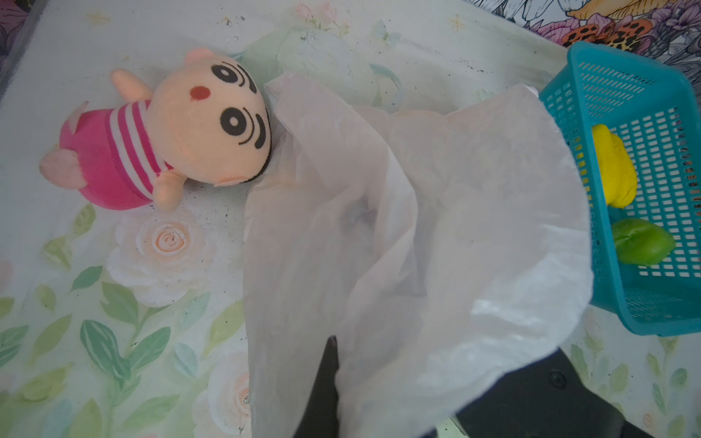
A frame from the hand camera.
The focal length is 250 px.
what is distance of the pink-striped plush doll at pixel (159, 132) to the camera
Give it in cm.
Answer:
About 20.4 cm
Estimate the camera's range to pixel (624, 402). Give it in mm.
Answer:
About 381 mm
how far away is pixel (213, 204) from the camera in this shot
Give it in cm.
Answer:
About 27.5 cm
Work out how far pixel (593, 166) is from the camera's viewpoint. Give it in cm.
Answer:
About 31.4 cm
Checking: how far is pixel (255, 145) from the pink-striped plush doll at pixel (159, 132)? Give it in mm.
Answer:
About 75 mm
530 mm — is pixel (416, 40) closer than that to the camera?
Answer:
Yes
